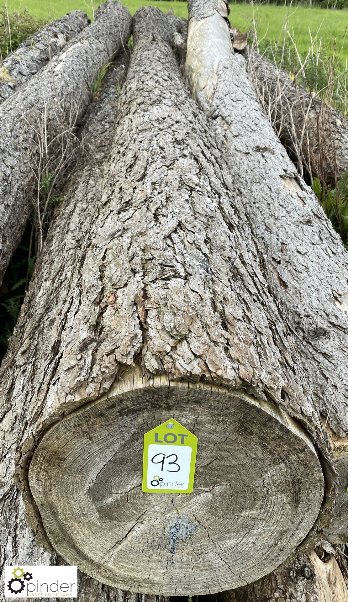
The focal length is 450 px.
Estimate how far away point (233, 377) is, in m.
0.709
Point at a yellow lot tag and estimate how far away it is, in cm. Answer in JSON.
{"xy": [169, 459], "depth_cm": 77.3}
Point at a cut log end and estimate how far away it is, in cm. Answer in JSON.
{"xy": [176, 525], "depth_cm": 85.0}
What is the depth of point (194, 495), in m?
0.834
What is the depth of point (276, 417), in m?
0.719
